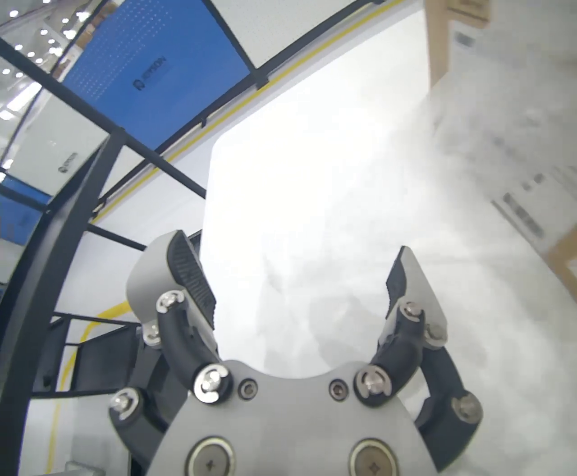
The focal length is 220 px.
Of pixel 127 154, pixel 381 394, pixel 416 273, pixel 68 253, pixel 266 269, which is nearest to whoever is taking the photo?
pixel 381 394

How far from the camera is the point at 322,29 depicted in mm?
1729

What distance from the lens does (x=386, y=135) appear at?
211 mm

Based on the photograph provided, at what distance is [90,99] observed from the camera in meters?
1.829

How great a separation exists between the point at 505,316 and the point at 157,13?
2.456 metres

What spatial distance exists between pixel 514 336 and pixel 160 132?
2.870 meters

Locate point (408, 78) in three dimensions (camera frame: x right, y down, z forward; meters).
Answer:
(0.126, -0.178, 0.229)

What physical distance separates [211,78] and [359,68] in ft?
7.217

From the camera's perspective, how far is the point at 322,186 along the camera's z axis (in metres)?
0.224

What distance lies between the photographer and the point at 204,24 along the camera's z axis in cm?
156.4

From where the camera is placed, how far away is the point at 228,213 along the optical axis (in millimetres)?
283

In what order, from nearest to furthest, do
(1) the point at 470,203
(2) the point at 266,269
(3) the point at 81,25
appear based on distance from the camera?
1. (1) the point at 470,203
2. (2) the point at 266,269
3. (3) the point at 81,25

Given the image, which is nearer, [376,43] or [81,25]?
[376,43]

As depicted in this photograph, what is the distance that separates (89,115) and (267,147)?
1.165 ft

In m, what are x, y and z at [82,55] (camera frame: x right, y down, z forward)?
(-1.727, -1.484, 1.545)

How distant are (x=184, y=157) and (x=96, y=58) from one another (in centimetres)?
100.3

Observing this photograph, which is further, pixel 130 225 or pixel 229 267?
pixel 130 225

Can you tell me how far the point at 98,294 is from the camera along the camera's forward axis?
164.9cm

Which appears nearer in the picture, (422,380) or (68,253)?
(422,380)

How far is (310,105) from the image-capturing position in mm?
298

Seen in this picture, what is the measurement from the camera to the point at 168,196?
1.839m

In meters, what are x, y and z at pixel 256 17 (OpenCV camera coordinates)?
(-0.305, -1.740, 1.594)

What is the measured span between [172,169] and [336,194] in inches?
17.83
